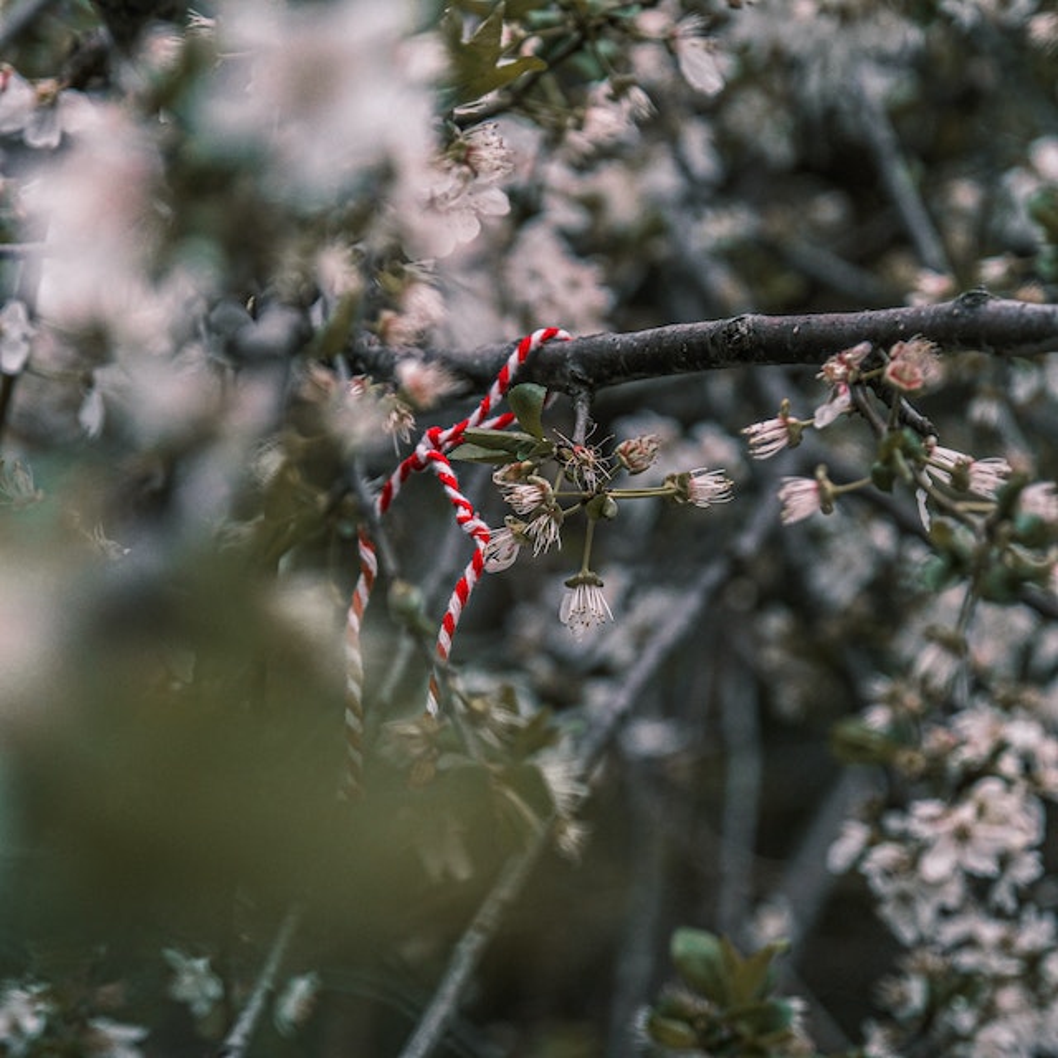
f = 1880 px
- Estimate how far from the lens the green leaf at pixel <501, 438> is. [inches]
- Somewhere near 16.9 inches.
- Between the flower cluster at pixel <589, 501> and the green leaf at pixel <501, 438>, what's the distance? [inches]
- Straight line: 1.0 inches.
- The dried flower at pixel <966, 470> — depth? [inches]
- Its depth is about 16.4 inches.
